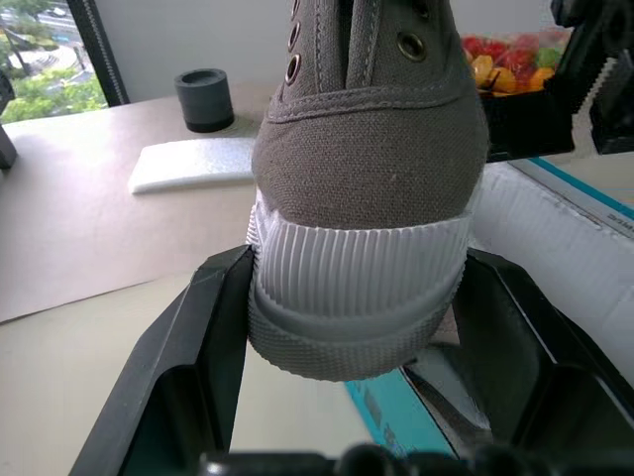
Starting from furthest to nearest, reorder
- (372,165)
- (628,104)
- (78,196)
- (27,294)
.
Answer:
(78,196) → (27,294) → (628,104) → (372,165)

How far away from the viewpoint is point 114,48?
81.0 cm

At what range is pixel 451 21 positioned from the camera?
0.275 feet

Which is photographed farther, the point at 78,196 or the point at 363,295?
the point at 78,196

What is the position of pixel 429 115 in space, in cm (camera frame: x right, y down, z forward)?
(2.2, -2.4, 7.5)

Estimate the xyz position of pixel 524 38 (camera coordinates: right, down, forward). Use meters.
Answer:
(0.229, -0.220, 0.423)

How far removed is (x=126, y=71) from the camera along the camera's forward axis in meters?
0.838

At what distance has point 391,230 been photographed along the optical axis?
0.071m

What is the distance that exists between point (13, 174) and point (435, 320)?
52.9 cm

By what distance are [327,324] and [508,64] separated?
449 mm

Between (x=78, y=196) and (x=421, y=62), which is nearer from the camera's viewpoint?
(x=421, y=62)

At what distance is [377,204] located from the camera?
0.235 feet

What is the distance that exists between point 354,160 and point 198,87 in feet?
1.499

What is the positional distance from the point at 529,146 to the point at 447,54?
7.8cm

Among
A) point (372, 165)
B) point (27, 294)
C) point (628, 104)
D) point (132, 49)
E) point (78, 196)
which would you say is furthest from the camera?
point (132, 49)

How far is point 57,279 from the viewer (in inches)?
12.09

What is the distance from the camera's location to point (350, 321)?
3.01 inches

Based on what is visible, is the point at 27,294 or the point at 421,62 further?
the point at 27,294

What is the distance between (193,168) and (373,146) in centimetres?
38.2

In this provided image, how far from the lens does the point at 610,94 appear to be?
107 mm

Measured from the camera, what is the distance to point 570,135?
5.37 inches

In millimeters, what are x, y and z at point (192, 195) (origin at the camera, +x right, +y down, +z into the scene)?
(-123, -42, 389)
